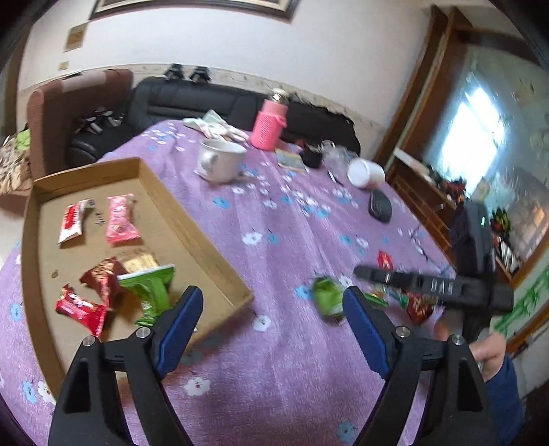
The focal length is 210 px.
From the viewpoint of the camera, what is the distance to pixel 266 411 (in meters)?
0.131

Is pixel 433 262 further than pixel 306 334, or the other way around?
pixel 433 262

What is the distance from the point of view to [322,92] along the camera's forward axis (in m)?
1.450

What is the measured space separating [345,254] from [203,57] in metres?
1.748

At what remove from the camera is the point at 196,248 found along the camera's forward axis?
228 millimetres

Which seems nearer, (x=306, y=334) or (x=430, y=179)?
(x=306, y=334)

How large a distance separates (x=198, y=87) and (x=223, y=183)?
4.294ft

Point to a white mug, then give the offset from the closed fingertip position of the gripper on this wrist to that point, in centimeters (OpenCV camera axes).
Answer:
(220,160), offset (-8.7, -15.2, 20.2)

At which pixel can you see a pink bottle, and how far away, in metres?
(268, 124), 0.540 metres

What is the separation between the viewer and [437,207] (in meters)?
0.928

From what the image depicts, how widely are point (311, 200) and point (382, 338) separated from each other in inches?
14.43

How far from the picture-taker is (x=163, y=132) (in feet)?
1.577

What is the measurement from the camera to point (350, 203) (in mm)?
492

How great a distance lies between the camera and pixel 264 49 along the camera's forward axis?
1.185 metres

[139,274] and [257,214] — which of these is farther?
[257,214]

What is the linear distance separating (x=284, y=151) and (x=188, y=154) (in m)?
0.293

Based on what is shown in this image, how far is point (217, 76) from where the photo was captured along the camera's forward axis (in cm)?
128.9

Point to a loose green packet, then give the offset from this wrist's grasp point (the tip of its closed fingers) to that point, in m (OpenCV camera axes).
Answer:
(328, 301), offset (0.063, 0.046, 0.094)

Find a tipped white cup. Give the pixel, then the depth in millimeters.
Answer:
[366,174], 558 millimeters

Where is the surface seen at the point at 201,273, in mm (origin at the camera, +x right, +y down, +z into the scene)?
(-80, 48, 221)

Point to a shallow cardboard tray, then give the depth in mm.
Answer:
(190, 222), 230 mm

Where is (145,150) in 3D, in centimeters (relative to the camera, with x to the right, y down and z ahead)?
(-28.0, -17.6, 38.0)

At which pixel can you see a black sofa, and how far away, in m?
[192,99], 1.183 m
